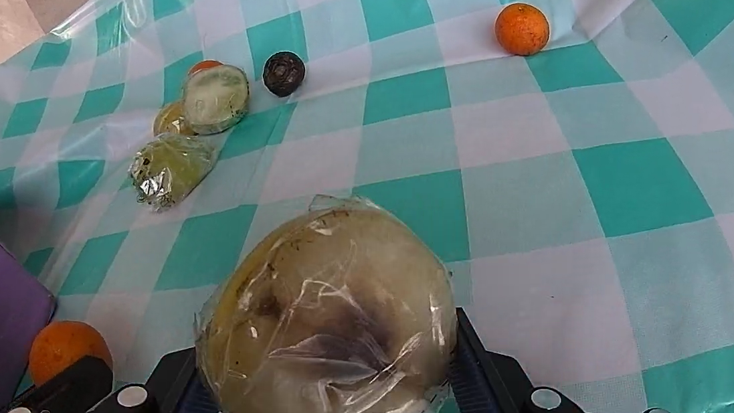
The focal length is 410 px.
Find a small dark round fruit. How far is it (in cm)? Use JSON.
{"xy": [283, 73], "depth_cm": 31.8}
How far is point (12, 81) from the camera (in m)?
0.397
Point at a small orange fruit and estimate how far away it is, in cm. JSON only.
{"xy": [521, 28], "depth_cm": 23.5}
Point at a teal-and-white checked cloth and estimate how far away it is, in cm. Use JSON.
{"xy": [644, 203], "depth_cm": 14.1}
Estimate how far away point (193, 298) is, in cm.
19.9
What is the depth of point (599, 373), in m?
0.107
